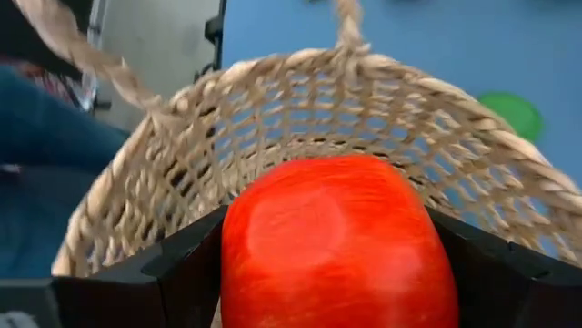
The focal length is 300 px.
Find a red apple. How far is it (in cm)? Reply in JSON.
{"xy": [338, 245], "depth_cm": 6.8}
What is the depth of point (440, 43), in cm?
33.1
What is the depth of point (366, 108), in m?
0.25
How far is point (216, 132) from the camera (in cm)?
27.5
